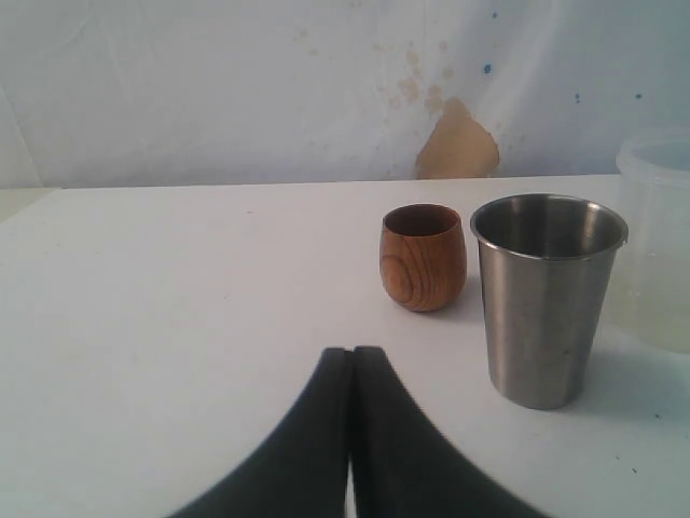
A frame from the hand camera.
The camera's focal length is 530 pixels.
Would pushing the small cup at (423, 263) toward the frosted plastic cup at (648, 302) send it rightward in this image? Return JSON.
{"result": "yes"}

With pixel x increasing to the right, is the image centre's x minus the frosted plastic cup at (648, 302)'s x-coordinate positive or negative? Return JSON.
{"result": "negative"}

